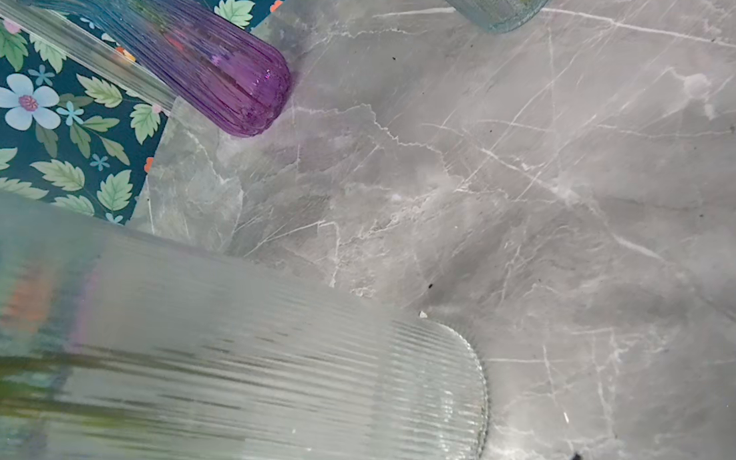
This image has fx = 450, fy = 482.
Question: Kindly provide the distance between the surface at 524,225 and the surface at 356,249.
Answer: 13.5 centimetres

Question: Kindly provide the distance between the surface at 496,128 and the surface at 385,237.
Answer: 10.1 centimetres

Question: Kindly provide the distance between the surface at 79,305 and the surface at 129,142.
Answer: 88.2 centimetres

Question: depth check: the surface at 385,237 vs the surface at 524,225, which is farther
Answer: the surface at 385,237

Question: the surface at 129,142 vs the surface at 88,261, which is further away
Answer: the surface at 129,142

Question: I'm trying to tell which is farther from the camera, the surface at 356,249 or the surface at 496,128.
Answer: the surface at 356,249

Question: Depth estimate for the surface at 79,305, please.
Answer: 12.8 centimetres

